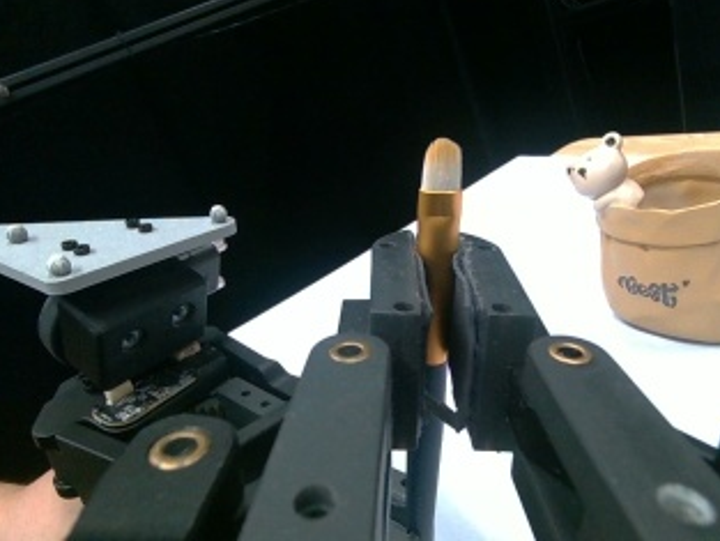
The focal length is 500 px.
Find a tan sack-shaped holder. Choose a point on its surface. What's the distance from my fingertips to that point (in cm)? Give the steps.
Where the fingertips would meet: pixel (431, 294), depth ≈ 11.2 cm
Tan sack-shaped holder: pixel (688, 247), depth ≈ 22.3 cm
Forward = object depth - fingertip depth = 22.3 - 11.2 = 11.1 cm
Right of the fingertips ≈ 12.4 cm
Down from the fingertips ≈ -1.4 cm
Distance = sqrt(forward^2 + right^2 + down^2) = sqrt(11.1^2 + 12.4^2 + (-1.4)^2) = 16.7 cm
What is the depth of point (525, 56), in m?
1.333
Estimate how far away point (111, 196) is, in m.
0.946
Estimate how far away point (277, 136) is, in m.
1.072
